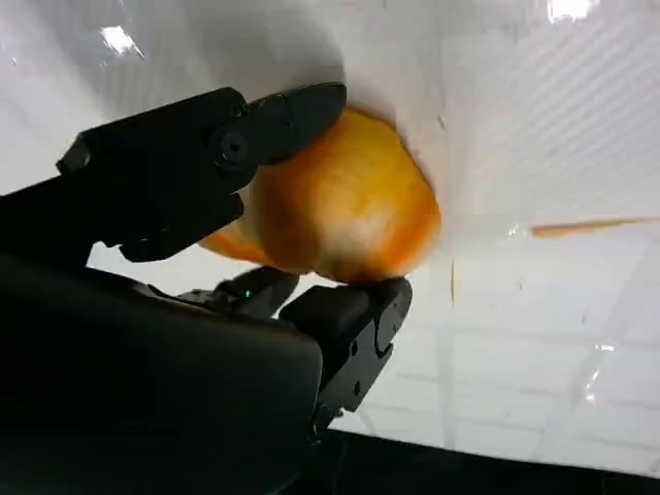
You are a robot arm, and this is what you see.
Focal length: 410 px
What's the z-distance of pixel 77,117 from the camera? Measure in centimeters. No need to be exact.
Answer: The camera is 19 cm from pixel 77,117.
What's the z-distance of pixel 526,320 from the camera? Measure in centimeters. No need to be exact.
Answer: The camera is 22 cm from pixel 526,320.
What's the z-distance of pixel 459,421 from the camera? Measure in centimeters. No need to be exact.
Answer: The camera is 38 cm from pixel 459,421.
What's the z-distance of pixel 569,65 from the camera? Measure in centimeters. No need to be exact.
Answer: The camera is 11 cm from pixel 569,65.
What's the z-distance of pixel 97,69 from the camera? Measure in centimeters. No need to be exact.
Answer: The camera is 16 cm from pixel 97,69.
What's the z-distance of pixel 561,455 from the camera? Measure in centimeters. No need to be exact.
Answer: The camera is 38 cm from pixel 561,455.
